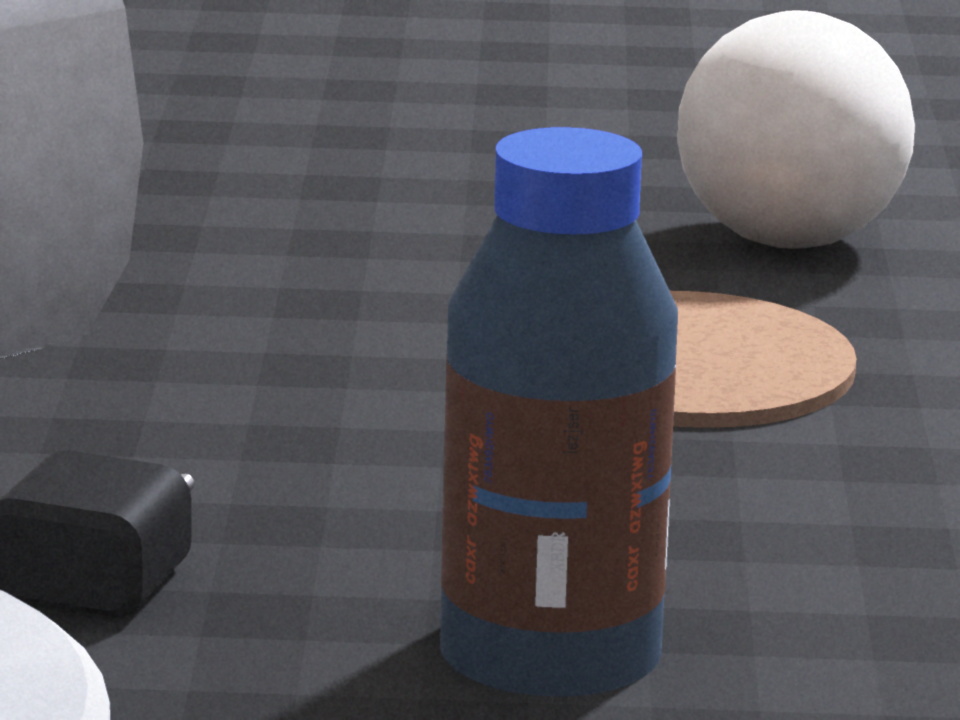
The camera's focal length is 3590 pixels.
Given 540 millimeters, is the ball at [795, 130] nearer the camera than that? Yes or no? No
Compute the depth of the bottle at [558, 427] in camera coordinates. Roughly 732 millimeters
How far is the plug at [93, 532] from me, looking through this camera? Roughly 776 millimeters
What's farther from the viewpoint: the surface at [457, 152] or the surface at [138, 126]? The surface at [457, 152]
